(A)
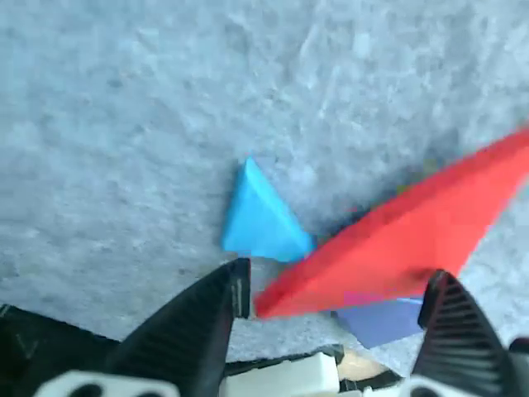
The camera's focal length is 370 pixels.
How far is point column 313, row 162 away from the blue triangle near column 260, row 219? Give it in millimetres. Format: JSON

{"estimate_mm": 23}

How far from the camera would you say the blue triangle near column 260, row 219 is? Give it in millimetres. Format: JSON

{"estimate_mm": 112}

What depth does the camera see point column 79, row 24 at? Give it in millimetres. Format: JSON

{"estimate_mm": 88}

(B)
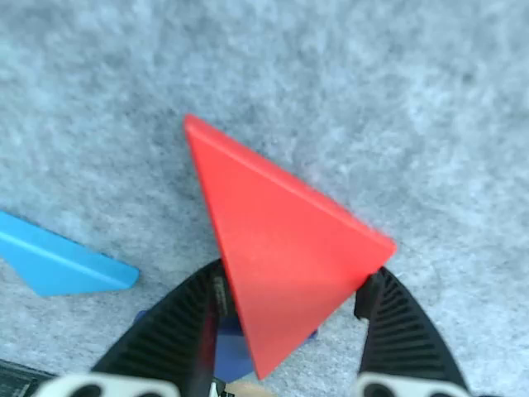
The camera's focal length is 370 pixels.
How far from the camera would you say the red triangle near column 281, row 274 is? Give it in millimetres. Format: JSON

{"estimate_mm": 99}

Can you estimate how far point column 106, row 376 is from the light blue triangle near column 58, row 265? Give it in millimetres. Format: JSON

{"estimate_mm": 54}

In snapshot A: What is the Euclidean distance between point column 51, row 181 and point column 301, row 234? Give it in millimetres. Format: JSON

{"estimate_mm": 77}

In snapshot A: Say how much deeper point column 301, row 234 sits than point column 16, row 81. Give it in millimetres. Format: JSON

{"estimate_mm": 27}

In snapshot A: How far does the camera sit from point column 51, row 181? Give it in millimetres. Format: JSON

{"estimate_mm": 110}

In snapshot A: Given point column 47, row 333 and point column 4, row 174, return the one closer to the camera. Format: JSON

{"estimate": "point column 4, row 174"}

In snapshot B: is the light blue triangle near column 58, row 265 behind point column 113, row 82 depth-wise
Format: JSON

{"estimate": true}

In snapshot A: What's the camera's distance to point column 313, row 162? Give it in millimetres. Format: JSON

{"estimate_mm": 110}

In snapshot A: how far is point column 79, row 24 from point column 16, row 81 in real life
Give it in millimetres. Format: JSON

{"estimate_mm": 23}

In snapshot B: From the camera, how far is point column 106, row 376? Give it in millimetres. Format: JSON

{"estimate_mm": 73}

